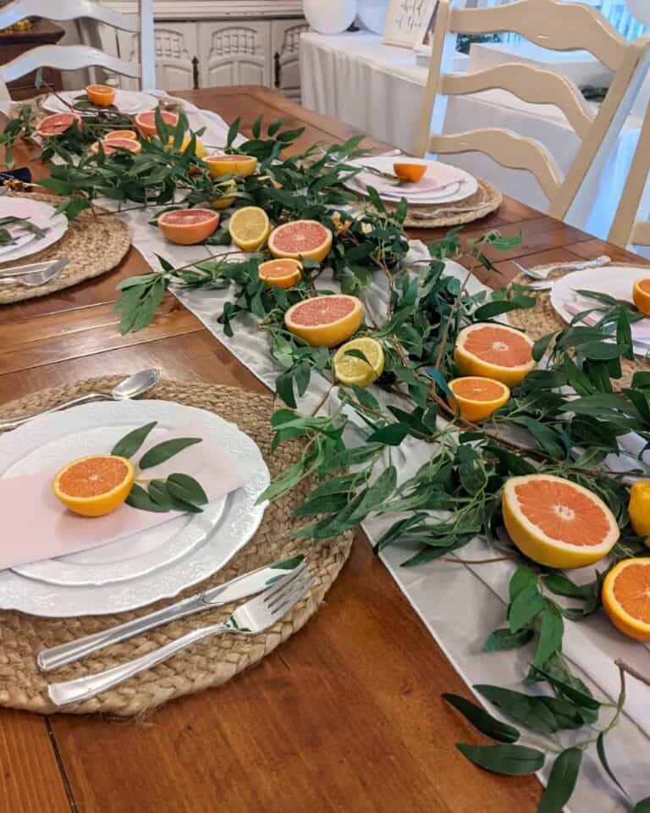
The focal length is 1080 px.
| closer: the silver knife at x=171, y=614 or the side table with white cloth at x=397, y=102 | The silver knife |
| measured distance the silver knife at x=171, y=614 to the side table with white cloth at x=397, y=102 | 301.7 cm |
